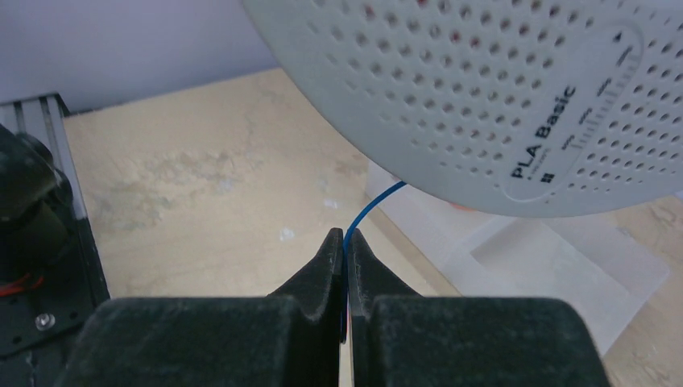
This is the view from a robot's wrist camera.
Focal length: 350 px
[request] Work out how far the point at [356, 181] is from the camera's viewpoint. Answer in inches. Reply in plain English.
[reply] Along the camera's viewing axis, the point at [356, 181] is 18.4 in out.
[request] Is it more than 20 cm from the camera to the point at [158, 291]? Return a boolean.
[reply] True
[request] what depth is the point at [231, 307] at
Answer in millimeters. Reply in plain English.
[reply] The point at [231, 307] sits 34 mm from the camera.
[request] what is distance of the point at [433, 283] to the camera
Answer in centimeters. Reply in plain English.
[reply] The distance between the lens and the point at [433, 283] is 37.8 cm.
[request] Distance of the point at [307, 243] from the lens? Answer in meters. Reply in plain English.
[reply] Relative to the camera, the point at [307, 243] sits at a depth of 0.396 m.
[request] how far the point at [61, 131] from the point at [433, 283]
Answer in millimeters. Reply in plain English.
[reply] Between the point at [61, 131] and the point at [433, 283], the distance is 528 mm.
